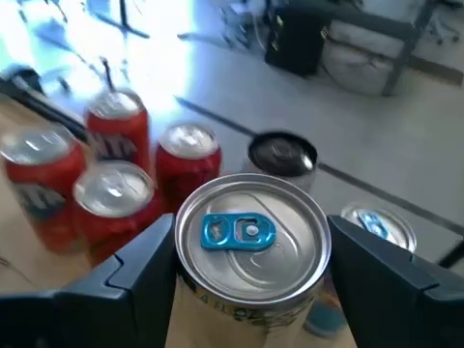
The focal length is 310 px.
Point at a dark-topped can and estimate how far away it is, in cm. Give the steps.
Position in the image: (282, 155)
Opposite edges: (248, 146), (315, 168)
Size in pixels = √((315 - 248)² + (168 - 146)²) = 71 px
Real size ≈ 5.2 cm
Depth = focal length × real size / size in pixels = 310 × 5.2 / 71 = 22.7 cm
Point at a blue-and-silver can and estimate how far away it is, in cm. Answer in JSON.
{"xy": [379, 221], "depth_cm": 22.4}
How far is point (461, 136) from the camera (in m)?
2.431
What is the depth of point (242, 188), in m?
0.113
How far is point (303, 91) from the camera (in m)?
2.671
